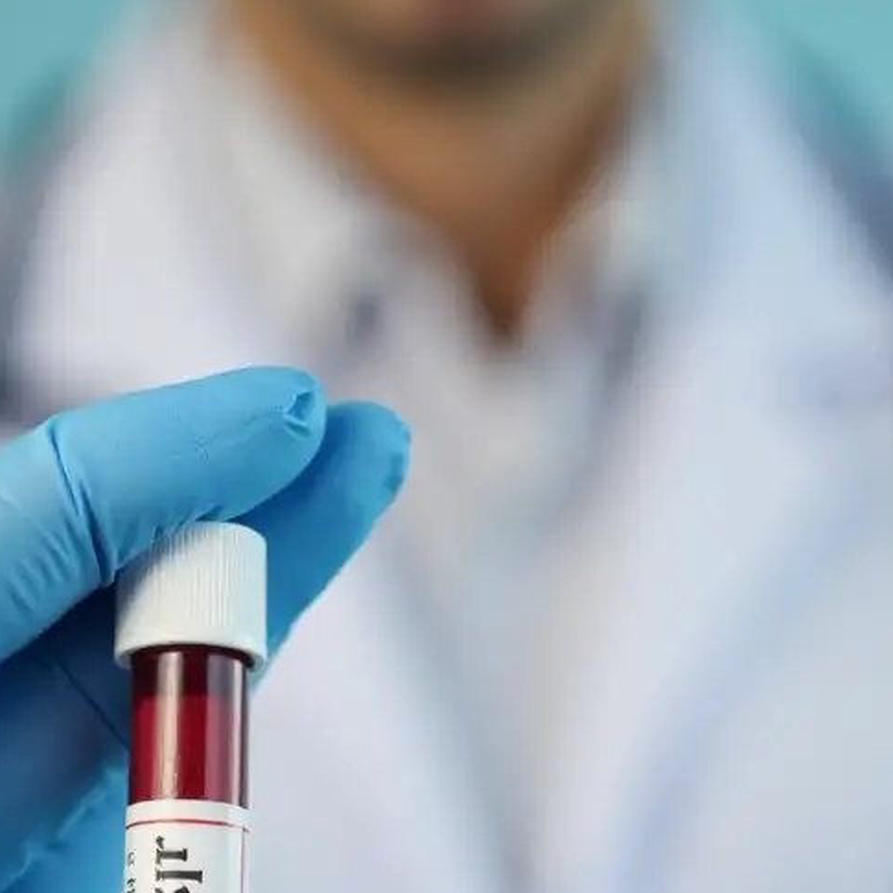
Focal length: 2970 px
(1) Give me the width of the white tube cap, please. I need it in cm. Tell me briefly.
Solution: Somewhere near 1.5 cm.
